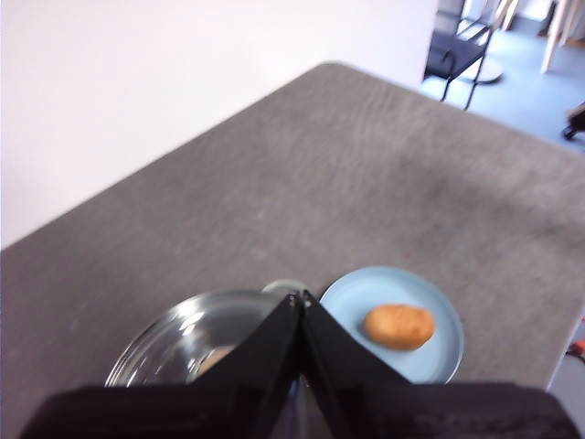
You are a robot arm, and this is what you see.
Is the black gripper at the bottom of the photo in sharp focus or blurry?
Blurry
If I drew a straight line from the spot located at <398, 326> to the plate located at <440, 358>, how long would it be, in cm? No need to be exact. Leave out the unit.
7
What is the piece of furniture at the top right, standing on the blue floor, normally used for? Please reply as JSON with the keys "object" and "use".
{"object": "chair", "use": "sitting on"}
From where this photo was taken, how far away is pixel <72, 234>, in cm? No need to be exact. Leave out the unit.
74
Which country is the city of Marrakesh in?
Marrakesh is in Morocco.
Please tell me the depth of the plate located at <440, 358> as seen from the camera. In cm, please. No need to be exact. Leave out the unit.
55
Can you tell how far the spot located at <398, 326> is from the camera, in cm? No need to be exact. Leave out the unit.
54
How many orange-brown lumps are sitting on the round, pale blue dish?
Just one
